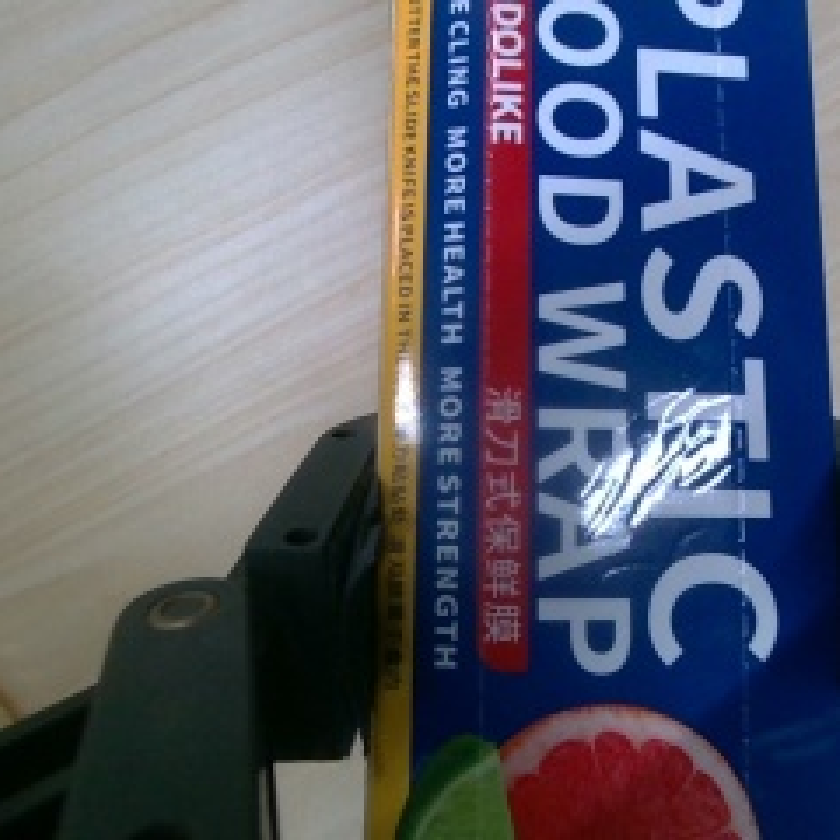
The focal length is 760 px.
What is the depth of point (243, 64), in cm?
20.1
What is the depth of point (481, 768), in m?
0.078
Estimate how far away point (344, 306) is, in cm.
21.5
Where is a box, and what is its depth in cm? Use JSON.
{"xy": [610, 687], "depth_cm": 8.4}
